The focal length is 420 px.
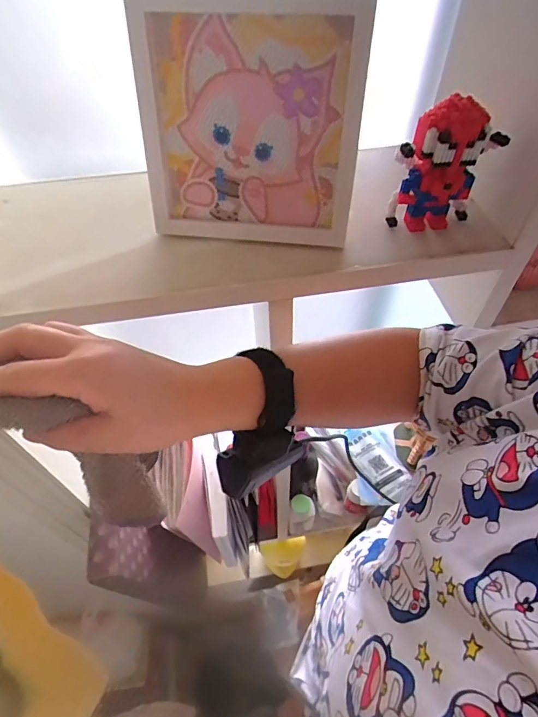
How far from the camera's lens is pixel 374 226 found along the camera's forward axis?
41.4 centimetres

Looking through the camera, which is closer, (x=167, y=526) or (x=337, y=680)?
(x=337, y=680)

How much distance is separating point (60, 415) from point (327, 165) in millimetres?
278

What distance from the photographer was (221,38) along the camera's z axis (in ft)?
1.020

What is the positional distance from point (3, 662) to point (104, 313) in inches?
9.36

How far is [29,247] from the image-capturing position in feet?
1.330

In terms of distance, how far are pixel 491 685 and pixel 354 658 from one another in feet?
0.336

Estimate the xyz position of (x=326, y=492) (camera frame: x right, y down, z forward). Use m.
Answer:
(0.143, 0.335, 1.061)

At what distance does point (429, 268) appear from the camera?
37.1 centimetres

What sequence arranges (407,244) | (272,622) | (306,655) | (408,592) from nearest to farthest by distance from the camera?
1. (408,592)
2. (407,244)
3. (306,655)
4. (272,622)

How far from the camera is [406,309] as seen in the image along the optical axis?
631mm

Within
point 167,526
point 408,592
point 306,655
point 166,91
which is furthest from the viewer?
point 167,526

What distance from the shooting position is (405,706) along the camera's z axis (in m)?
0.216

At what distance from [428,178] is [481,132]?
0.155ft

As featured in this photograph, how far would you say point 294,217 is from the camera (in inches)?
15.00

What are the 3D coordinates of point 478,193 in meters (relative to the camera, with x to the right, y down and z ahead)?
(0.202, -0.159, 0.408)

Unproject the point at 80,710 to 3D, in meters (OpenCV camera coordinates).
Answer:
(-0.096, 0.179, 0.216)

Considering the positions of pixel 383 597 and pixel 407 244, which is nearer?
pixel 383 597

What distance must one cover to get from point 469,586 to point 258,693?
1.816 m

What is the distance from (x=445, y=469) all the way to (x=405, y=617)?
0.332 feet

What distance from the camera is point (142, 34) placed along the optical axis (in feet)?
1.008

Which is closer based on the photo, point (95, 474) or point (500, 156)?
point (95, 474)

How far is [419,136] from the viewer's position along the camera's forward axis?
0.346 meters
